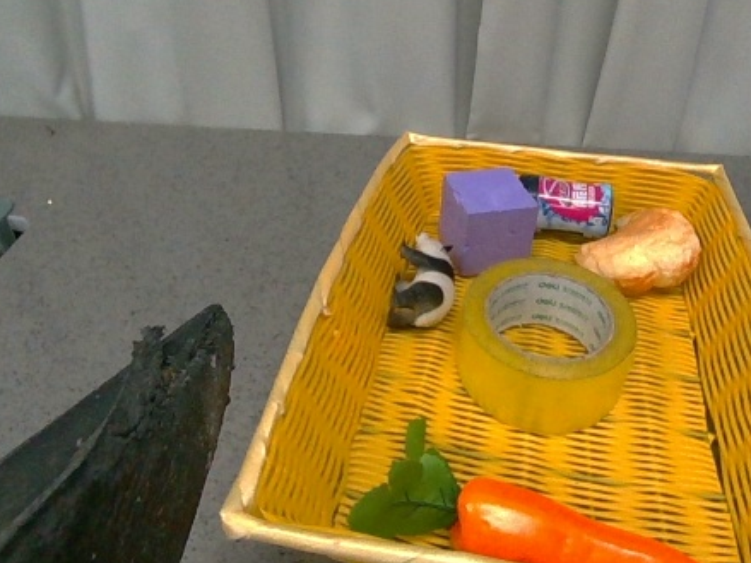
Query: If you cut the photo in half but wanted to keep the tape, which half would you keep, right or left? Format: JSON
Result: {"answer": "right"}
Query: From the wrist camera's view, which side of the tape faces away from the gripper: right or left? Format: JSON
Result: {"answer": "right"}
